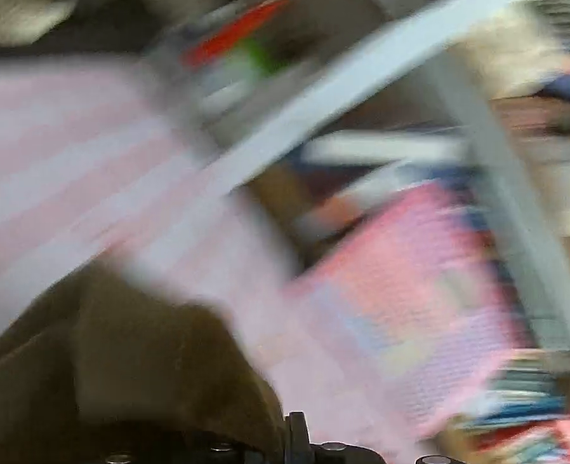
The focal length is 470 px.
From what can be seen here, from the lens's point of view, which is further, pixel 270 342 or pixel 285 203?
pixel 285 203

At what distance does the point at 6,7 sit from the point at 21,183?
0.503 ft

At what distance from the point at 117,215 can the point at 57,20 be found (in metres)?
0.175

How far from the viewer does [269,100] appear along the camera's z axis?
0.596 m

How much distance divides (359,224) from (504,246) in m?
0.226

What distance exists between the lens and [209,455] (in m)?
0.093

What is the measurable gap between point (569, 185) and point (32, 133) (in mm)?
556

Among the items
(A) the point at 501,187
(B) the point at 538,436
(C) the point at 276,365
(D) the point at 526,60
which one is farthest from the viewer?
(B) the point at 538,436

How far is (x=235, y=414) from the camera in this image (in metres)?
0.116

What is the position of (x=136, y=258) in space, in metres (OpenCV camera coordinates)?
(-0.109, 0.017, 0.335)

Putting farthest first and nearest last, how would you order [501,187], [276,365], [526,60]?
[501,187]
[526,60]
[276,365]

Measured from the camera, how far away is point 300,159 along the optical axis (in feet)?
2.051

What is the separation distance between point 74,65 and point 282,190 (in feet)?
0.948

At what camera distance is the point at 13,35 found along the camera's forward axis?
1.008 ft

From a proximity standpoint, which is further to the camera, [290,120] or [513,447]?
[513,447]

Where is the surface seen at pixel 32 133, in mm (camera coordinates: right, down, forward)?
(-183, -79, 310)

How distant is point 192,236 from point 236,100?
0.253 meters

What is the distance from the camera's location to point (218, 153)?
580mm

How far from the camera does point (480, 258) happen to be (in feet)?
2.063

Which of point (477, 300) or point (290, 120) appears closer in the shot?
point (290, 120)

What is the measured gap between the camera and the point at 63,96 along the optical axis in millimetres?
367

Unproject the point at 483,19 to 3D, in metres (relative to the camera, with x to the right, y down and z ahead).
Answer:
(0.220, -0.248, 0.466)

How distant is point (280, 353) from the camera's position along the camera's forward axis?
0.429 m
